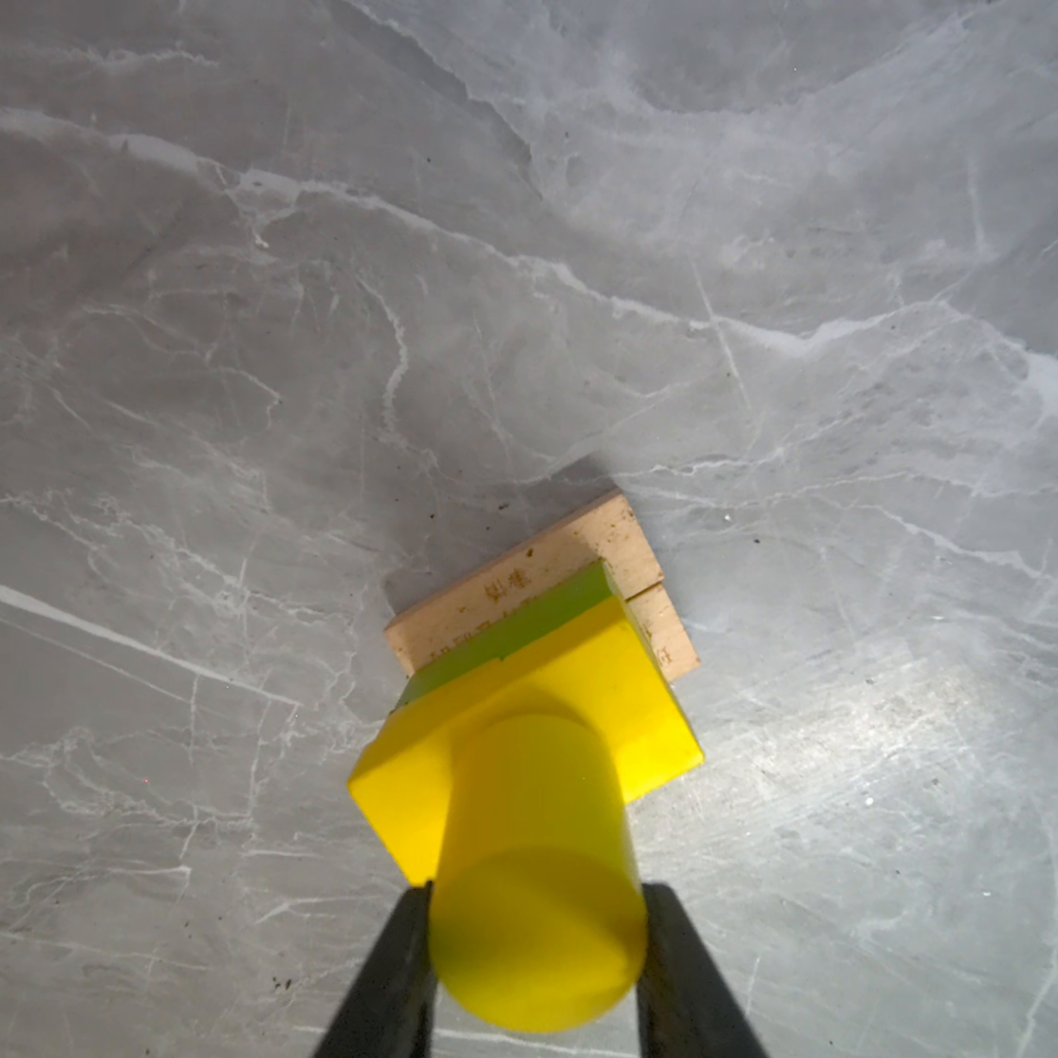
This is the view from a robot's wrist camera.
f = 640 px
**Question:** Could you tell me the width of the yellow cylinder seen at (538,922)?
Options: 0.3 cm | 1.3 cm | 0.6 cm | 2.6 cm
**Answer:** 2.6 cm

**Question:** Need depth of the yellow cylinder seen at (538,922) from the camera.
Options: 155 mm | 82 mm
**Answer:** 82 mm

